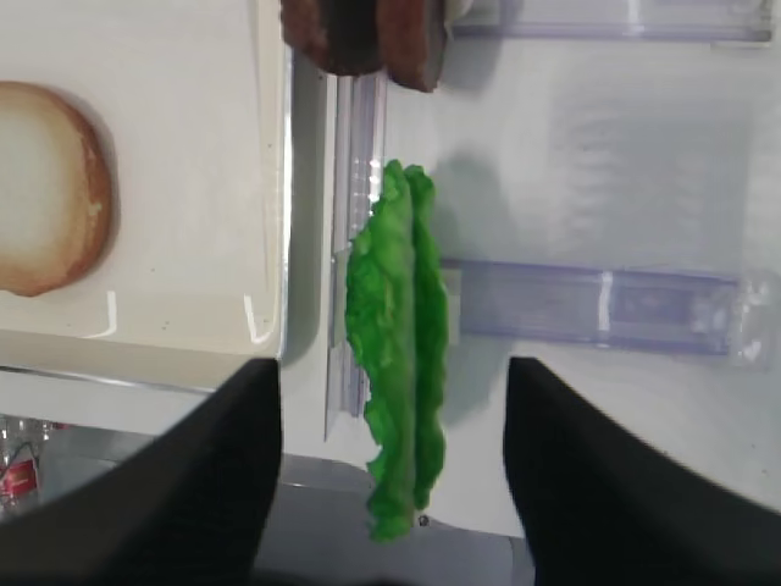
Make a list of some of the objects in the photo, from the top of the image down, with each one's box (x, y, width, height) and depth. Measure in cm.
white tray: [0, 0, 292, 387], 27.1 cm
toy bread slice: [0, 82, 111, 215], 26.8 cm
green toy lettuce: [345, 161, 103, 380], 16.3 cm

